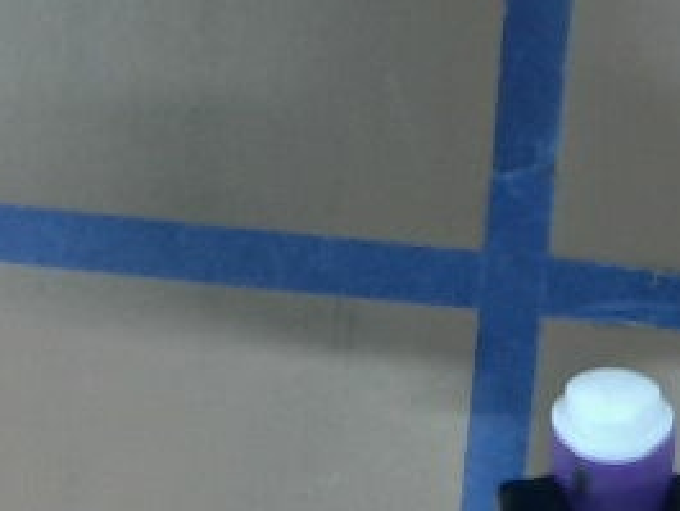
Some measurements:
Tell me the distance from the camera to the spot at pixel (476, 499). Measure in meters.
0.203 m
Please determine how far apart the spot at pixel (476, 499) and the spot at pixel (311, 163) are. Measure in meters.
0.063 m
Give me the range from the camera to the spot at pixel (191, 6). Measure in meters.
0.183 m
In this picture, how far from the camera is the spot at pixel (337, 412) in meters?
0.202 m
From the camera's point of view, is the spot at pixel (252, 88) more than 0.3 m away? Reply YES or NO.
NO
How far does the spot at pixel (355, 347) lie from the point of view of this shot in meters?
0.198 m
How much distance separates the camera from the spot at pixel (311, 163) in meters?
0.188 m
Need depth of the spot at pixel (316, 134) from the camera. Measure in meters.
0.186 m
